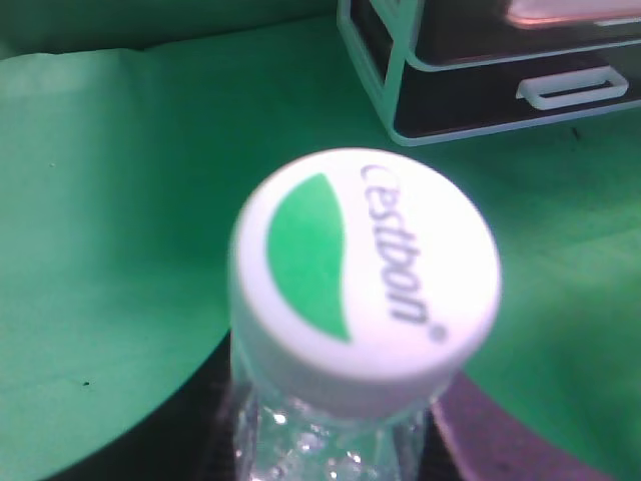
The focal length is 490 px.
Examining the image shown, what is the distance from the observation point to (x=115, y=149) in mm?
490

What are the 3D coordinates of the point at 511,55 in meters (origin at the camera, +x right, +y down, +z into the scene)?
(0.170, -0.150, 0.443)

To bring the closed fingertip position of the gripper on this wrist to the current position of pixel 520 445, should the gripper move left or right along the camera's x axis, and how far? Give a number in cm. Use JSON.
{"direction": "right", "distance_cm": 2.6}

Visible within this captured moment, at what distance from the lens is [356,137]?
0.518 metres

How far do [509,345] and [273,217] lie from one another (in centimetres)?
37.4

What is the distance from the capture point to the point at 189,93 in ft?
1.784

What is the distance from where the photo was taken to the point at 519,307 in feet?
1.340

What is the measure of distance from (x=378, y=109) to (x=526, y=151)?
6.32 inches

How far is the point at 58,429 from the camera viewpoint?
340 mm

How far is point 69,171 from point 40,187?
29mm

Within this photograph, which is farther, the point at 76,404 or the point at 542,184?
the point at 542,184

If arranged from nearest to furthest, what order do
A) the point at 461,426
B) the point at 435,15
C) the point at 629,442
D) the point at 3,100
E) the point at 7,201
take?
the point at 461,426 → the point at 629,442 → the point at 435,15 → the point at 7,201 → the point at 3,100

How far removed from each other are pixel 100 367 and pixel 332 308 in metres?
0.364

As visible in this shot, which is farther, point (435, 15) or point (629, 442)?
point (435, 15)

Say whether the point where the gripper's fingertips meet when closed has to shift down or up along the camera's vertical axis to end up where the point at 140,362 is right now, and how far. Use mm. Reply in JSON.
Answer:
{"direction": "down", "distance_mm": 71}

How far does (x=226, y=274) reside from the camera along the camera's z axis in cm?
41.4

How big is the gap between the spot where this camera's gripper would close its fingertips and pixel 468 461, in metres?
0.058

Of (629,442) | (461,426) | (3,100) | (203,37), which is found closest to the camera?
(461,426)

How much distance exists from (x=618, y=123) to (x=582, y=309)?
0.251 meters

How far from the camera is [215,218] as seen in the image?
44.7 centimetres

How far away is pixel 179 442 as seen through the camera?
0.228ft

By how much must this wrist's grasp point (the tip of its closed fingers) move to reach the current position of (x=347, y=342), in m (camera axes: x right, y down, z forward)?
(0.001, -0.019, -0.068)

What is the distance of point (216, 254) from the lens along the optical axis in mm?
426

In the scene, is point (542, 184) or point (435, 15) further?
point (542, 184)

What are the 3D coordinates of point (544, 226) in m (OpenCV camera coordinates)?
(0.207, 0.003, 0.458)

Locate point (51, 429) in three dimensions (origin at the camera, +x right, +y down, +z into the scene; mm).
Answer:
(-184, 140, 340)

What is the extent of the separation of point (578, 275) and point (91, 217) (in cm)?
42.9
